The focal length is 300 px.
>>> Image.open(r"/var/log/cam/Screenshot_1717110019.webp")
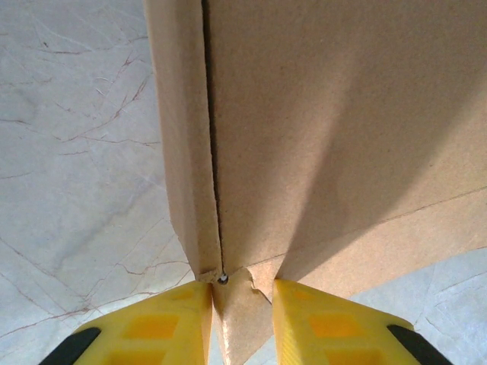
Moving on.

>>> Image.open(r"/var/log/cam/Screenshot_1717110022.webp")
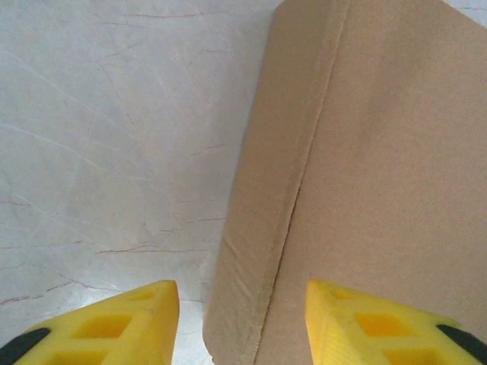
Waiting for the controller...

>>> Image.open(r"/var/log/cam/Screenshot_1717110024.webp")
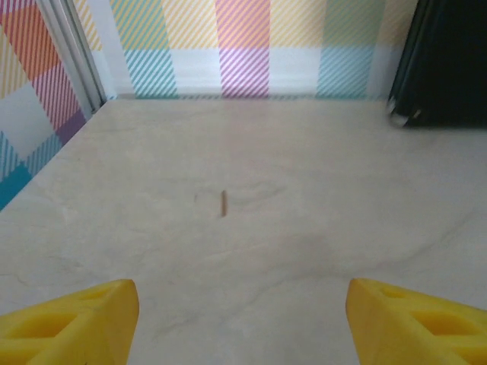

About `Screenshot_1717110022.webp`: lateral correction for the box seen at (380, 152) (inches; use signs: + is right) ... 2
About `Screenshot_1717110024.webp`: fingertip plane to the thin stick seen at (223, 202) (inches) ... 9
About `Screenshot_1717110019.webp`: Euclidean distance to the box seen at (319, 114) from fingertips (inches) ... 2
